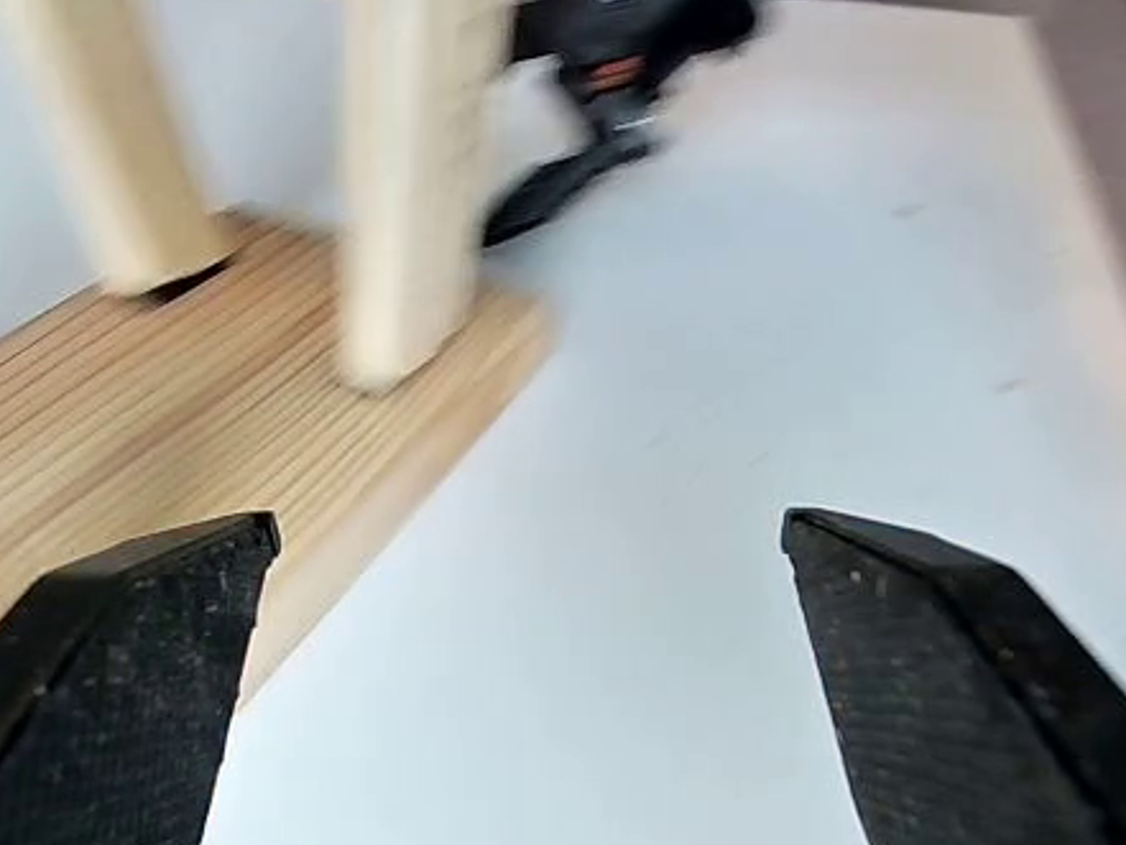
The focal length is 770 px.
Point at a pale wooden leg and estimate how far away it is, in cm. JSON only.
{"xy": [70, 16], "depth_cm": 21.5}
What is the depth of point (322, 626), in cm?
20.7
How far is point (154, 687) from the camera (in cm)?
7.0
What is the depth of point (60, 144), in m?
0.236
